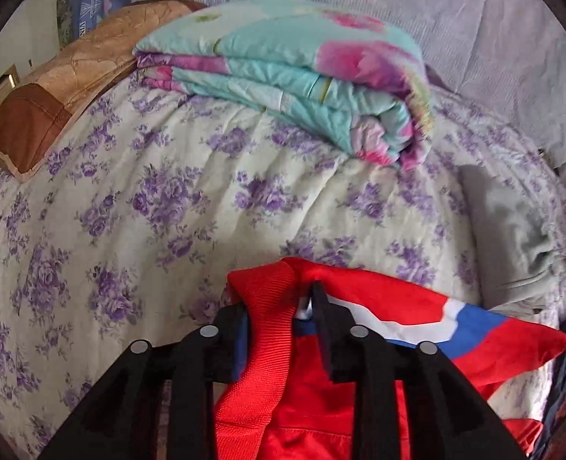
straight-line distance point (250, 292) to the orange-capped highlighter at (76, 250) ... not in this picture
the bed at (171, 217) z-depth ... 17.5 centimetres
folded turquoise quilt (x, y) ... (304, 78)
